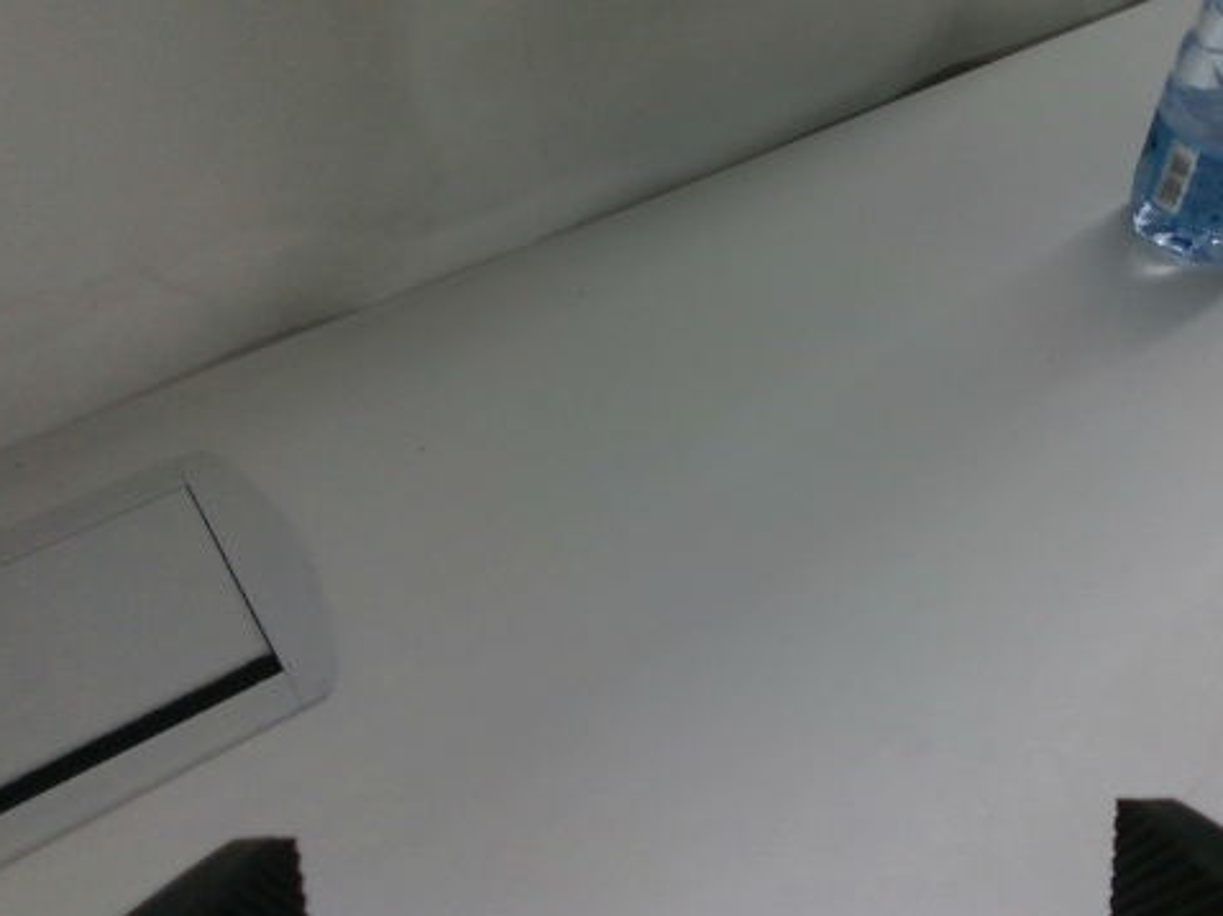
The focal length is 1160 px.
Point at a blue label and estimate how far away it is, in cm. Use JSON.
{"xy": [1216, 190], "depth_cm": 48.7}
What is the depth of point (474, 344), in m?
0.484
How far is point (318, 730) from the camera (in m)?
0.389
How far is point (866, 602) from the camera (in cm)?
41.3
